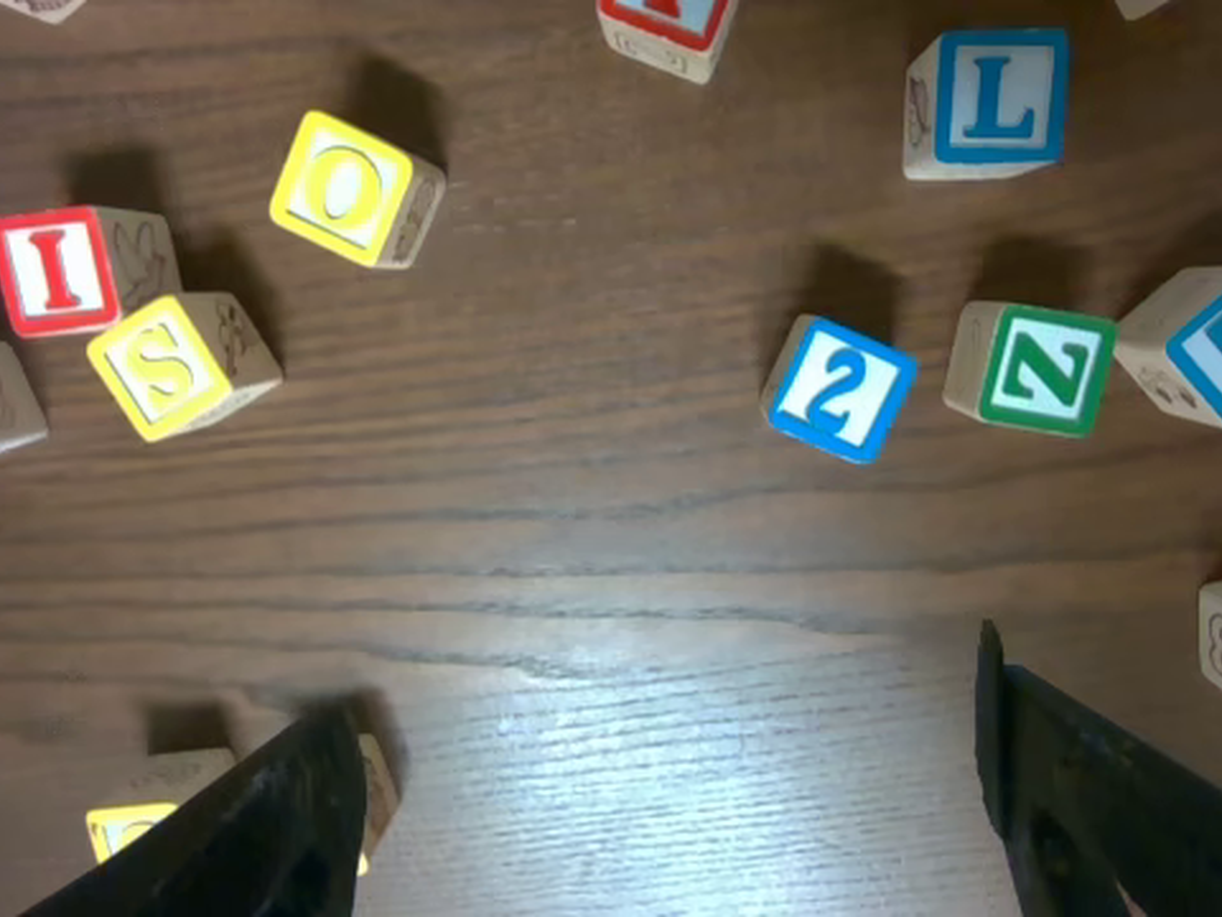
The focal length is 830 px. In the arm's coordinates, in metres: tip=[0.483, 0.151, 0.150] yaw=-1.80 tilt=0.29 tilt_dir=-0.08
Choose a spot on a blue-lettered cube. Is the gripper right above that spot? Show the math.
Blue-lettered cube: pixel (841, 378)
Spot straight below the gripper: (674, 498)
Gap right in the picture ≈ 0.043 m
Gap up in the picture ≈ 0.037 m
Picture right, in the arm's axes = (cos(yaw), sin(yaw)) = (cos(-1.80), sin(-1.80)) = (-0.227, -0.974)
Picture up, in the arm's axes = (-sin(yaw), cos(yaw)) = (0.974, -0.227)
Move = gap right * picture right + gap up * picture up = 0.043 * (-0.227, -0.974) + 0.037 * (0.974, -0.227) = (0.026, -0.050) m
Goal = tip + move = (0.483, 0.151) + (0.026, -0.050) = (0.509, 0.101) m
Length of the move = sqrt(0.026^2 + (-0.050)^2) = 0.056 m
Lined up (within 0.02 m)? 0.056 >= 0.02, so no
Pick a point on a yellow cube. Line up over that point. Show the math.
Yellow cube: pixel (360, 192)
Spot straight below the gripper: (674, 498)
Gap right in the picture ≈ -0.077 m
Gap up in the picture ≈ 0.083 m
Picture right, in the arm's axes = (cos(yaw), sin(yaw)) = (cos(-1.80), sin(-1.80)) = (-0.227, -0.974)
Picture up, in the arm's axes = (-sin(yaw), cos(yaw)) = (0.974, -0.227)
Move = gap right * picture right + gap up * picture up = -0.077 * (-0.227, -0.974) + 0.083 * (0.974, -0.227) = (0.098, 0.056) m
Goal = tip + move = (0.483, 0.151) + (0.098, 0.056) = (0.581, 0.207) m
Length of the move = sqrt(0.098^2 + 0.056^2) = 0.113 m
Lined up already (within 0.02 m)? 0.113 >= 0.02, so no
